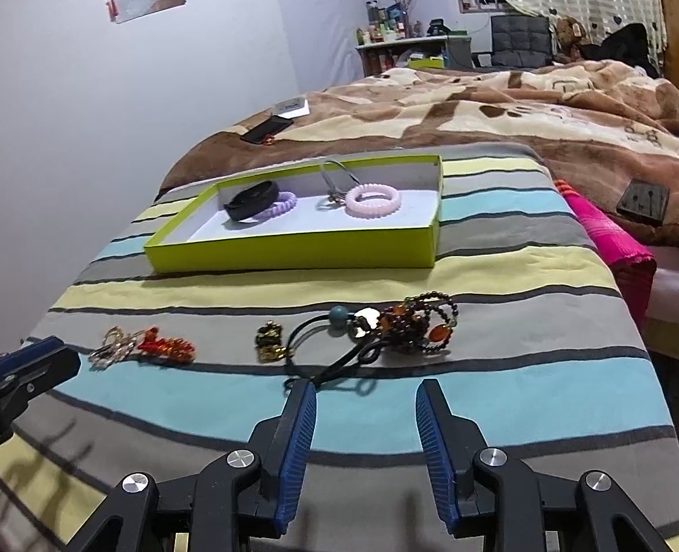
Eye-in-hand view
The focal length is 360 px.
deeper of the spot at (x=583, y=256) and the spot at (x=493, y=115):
the spot at (x=493, y=115)
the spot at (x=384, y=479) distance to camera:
13.4 centimeters
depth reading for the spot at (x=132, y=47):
118.4 centimeters
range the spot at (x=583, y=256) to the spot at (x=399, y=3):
295.5 centimeters
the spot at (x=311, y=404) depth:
11.2 centimeters
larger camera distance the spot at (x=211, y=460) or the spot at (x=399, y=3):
the spot at (x=399, y=3)
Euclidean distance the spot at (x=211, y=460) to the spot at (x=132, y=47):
178.3 centimeters
